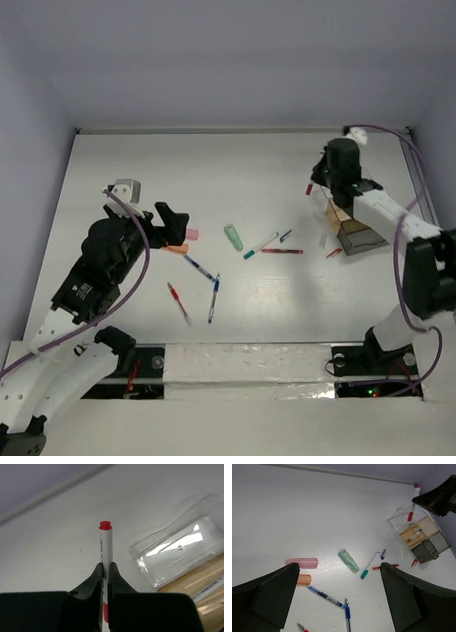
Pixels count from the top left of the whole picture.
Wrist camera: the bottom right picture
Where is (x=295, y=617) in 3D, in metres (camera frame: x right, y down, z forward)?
(-0.114, 0.163, 0.324)

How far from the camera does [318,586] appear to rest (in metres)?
0.374

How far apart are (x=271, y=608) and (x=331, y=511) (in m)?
0.446

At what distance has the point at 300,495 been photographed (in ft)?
1.601

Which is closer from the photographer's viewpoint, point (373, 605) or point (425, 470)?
point (373, 605)

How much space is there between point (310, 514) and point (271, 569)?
8.67 inches

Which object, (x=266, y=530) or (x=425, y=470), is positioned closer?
(x=266, y=530)

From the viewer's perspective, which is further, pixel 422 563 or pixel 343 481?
pixel 343 481

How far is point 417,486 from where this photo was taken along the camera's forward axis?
0.873m

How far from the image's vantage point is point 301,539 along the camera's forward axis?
417 millimetres

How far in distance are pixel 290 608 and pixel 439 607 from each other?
13.40 inches

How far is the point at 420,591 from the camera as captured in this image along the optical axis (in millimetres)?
72

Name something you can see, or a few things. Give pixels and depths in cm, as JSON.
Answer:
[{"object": "pink eraser", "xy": [301, 563], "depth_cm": 37.4}]

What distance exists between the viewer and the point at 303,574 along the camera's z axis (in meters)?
0.374

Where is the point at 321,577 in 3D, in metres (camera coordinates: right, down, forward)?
(-0.063, 0.083, 0.387)

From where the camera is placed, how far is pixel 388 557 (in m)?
0.506

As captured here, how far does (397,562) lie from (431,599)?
0.477m

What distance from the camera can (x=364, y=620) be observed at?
14.87 inches
